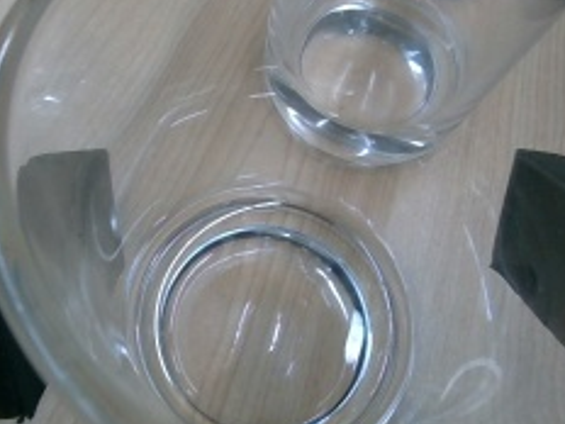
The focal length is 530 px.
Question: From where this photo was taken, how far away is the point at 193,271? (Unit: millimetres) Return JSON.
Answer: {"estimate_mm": 118}

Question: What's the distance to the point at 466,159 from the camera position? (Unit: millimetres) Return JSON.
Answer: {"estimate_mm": 161}

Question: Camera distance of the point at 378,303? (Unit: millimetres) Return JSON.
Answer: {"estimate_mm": 124}

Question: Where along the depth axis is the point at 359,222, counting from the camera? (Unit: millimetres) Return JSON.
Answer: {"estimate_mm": 136}

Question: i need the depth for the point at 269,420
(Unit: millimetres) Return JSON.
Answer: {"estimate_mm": 103}

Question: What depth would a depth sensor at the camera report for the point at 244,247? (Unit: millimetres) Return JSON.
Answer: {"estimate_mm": 125}

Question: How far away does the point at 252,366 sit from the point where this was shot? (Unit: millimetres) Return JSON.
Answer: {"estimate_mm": 107}

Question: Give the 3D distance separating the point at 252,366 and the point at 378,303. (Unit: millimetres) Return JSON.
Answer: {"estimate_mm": 35}

